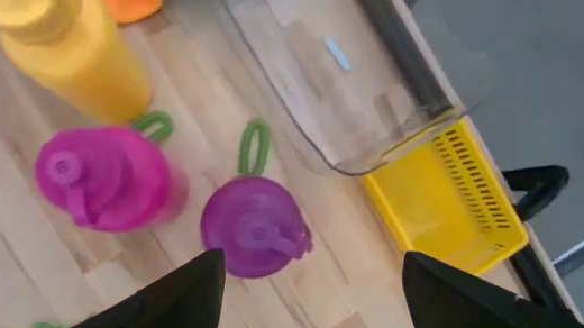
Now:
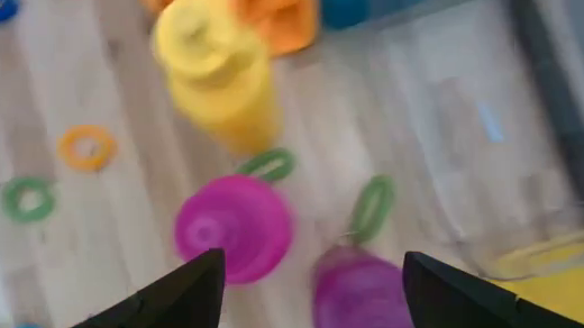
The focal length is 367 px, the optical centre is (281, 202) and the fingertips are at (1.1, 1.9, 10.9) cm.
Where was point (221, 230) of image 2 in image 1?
[80, 162]
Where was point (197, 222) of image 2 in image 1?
[53, 158]
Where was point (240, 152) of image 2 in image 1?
[112, 116]
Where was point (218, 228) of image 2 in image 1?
[76, 160]
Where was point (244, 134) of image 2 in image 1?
[106, 93]
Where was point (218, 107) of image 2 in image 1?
[62, 59]
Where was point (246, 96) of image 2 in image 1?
[90, 45]
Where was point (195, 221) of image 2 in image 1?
[52, 158]
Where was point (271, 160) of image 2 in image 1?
[150, 124]
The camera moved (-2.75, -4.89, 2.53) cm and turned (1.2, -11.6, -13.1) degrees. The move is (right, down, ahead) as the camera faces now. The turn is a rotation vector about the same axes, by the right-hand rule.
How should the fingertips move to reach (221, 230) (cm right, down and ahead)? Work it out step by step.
In image 1: (80, 162)
Lens distortion: small
Without the rotation = (80, 162) rotated by (-1.2, 11.6, 13.1) degrees = (180, 140)
Parallax in y = 140 − 230 = -90 px
Pixels from centre = 140 − 202 = -62 px
Depth = (focal length × move down − pixels from centre × move ahead) / parallax = (367 × (-4.89) − (-62) × 2.53) / (-90) = (-1794.63 − (-156.86)) / (-90) = -1637.77 / (-90) = 18.2 cm
Right of the camera = (x − centre x) × depth / focal length = (221 − 281) × 18.2 / 367 = -3.0 cm
Down from the camera = (y − centre y) × depth / focal length = (230 − 202) × 18.2 / 367 = 1.4 cm
Offset = (right, down, depth) − fingertips = (-3.0, 1.4, 18.2) − (1.1, 1.9, 10.9) = (-4.1, -0.5, 7.3) cm
Between the fingers? no
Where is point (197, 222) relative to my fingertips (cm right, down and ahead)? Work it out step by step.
In image 1: (53, 158)
Lens distortion: small
Without the rotation = (53, 158) rotated by (-1.2, 11.6, 13.1) degrees = (159, 132)
Parallax in y = 132 − 222 = -90 px
Pixels from centre = 132 − 202 = -70 px
Depth = (focal length × move down − pixels from centre × move ahead) / parallax = (367 × (-4.89) − (-70) × 2.53) / (-90) = (-1794.63 − (-177.1)) / (-90) = -1617.53 / (-90) = 18.0 cm
Right of the camera = (x − centre x) × depth / focal length = (197 − 281) × 18.0 / 367 = -4.1 cm
Down from the camera = (y − centre y) × depth / focal length = (222 − 202) × 18.0 / 367 = 1.0 cm
Offset = (right, down, depth) − fingertips = (-4.1, 1.0, 18.0) − (1.1, 1.9, 10.9) = (-5.2, -0.9, 7.1) cm
Between the fingers? no
